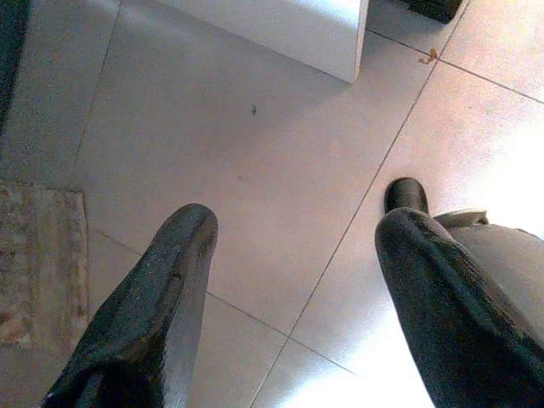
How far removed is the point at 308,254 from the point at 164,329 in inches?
23.67

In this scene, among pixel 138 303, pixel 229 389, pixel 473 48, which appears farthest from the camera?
pixel 229 389

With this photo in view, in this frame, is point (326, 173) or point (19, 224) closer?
point (326, 173)

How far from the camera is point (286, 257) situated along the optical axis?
66.1 centimetres

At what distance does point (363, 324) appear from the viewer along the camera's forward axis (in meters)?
0.64

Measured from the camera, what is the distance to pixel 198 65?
2.141 feet

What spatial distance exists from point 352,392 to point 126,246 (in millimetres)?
552

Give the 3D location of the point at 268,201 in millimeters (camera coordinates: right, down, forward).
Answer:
(-12, -4, 656)

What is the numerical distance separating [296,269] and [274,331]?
13.8 centimetres

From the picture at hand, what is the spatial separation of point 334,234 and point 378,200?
0.325ft

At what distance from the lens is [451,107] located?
567 mm

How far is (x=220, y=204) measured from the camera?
2.234 feet

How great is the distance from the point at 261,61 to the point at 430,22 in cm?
28.3

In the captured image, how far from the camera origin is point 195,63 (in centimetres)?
65.4

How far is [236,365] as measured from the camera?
72.2 centimetres

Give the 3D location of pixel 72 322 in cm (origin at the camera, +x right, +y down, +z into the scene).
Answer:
(-48.6, 28.6, 83.3)

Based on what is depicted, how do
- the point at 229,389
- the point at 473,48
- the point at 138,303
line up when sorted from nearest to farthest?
the point at 138,303, the point at 473,48, the point at 229,389

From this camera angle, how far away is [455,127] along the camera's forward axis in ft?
1.87

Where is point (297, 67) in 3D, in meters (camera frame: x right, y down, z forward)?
(0.041, -0.239, 0.605)

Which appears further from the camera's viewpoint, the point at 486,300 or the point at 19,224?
the point at 19,224

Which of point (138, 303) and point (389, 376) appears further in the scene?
point (389, 376)

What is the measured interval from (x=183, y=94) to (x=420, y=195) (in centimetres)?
47.5

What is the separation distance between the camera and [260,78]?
62.5cm
